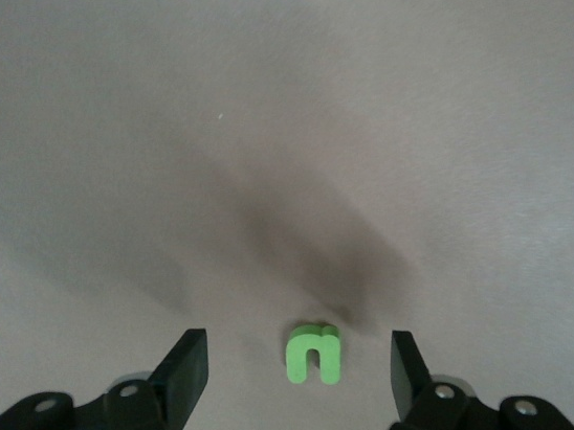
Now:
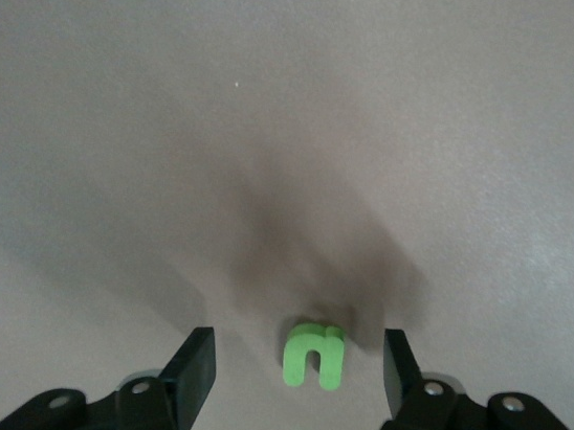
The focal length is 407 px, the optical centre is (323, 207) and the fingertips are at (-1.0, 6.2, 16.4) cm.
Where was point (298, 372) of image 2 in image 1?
[300, 370]
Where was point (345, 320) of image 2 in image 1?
[339, 319]
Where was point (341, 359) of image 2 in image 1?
[339, 355]
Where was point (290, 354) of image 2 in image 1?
[292, 353]
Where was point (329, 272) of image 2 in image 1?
[322, 274]
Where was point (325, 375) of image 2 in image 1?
[325, 370]
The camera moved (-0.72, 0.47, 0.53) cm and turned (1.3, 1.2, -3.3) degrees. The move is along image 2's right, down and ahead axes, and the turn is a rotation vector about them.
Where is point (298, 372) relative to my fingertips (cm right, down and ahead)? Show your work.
Same point in image 1: (300, 370)
Lens distortion: small
Without the rotation = (300, 370) rotated by (-1.3, -1.2, 3.3) degrees = (281, 379)
Shift in x = 281 - 298 = -17 px
Pixels from centre = 281 - 323 = -42 px
Depth = (focal length * move right - pixels from centre * move ahead) / shift = (407 * (-0.72) - (-42) * 0.53) / (-17) = (-293.04 - (-22.26)) / (-17) = -270.78 / (-17) = 15.9 cm
Right of the camera = (x - centre x) * depth / focal length = (298 - 323) * 15.9 / 407 = -1.0 cm
Down from the camera = (y - centre y) * depth / focal length = (372 - 207) * 15.9 / 407 = 6.4 cm
From the fingertips = (right, down, depth) - fingertips = (-1.0, 6.4, 15.9) - (-1.0, 6.2, 16.4) = (0.0, 0.2, -0.5) cm
Is that point where the fingertips would close? yes
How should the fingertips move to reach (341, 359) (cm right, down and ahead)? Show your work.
Same point in image 1: (339, 355)
Lens distortion: small
Without the rotation = (339, 355) rotated by (-1.3, -1.2, 3.3) degrees = (322, 366)
Shift in x = 322 - 341 = -19 px
Pixels from centre = 322 - 323 = -1 px
Depth = (focal length * move right - pixels from centre * move ahead) / shift = (407 * (-0.72) - (-1) * 0.53) / (-19) = (-293.04 - (-0.53)) / (-19) = -292.51 / (-19) = 15.4 cm
Right of the camera = (x - centre x) * depth / focal length = (341 - 323) * 15.4 / 407 = 0.7 cm
Down from the camera = (y - centre y) * depth / focal length = (359 - 207) * 15.4 / 407 = 5.8 cm
From the fingertips = (right, down, depth) - fingertips = (0.7, 5.8, 15.4) - (-1.0, 6.2, 16.4) = (1.7, -0.4, -1.0) cm
Is that point where the fingertips would close? yes
